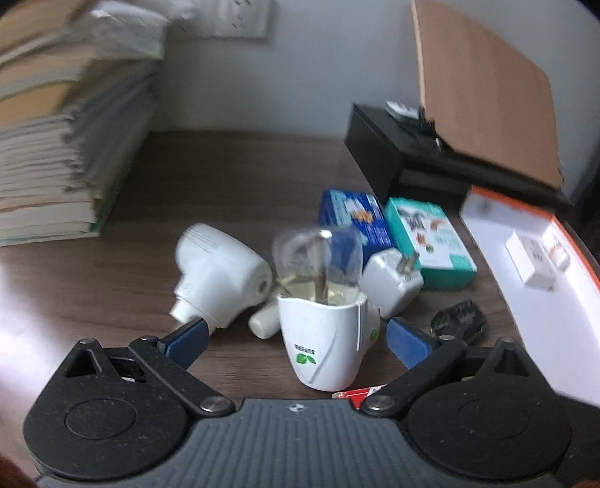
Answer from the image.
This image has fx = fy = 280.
Q1. Which lies at a shorter distance from the camera: the spot at column 432, row 36 or the spot at column 490, row 368? Use a full sentence.
A1. In this photo, of the spot at column 432, row 36 and the spot at column 490, row 368, the one closer to the camera is the spot at column 490, row 368.

Q2. How far away does the spot at column 99, row 368 sit from the point where this was shot in cm? Use a full sentence.
A2. The spot at column 99, row 368 has a depth from the camera of 6.7 cm.

Q3. Let me know how far beyond the spot at column 150, row 378 the spot at column 208, row 276 sits along the viewing direction. In cm, please. Use a full sentence.
A3. Behind the spot at column 150, row 378, at a greater camera distance, sits the spot at column 208, row 276, by 9.0 cm.

Q4. How far is the spot at column 88, row 88 from me, looking through this camera in cm? Use a full sentence.
A4. From the lens, the spot at column 88, row 88 is about 15.4 cm away.

Q5. I want to know how far the spot at column 199, row 368 is from the camera. In cm, please. Use a full sentence.
A5. The spot at column 199, row 368 has a depth from the camera of 16.4 cm.

Q6. Measure how far the spot at column 99, row 368 and the spot at column 88, row 88 are from each other. In cm, please. Use a full sentence.
A6. Taking depth into account, the spot at column 99, row 368 and the spot at column 88, row 88 are 23.1 cm apart.

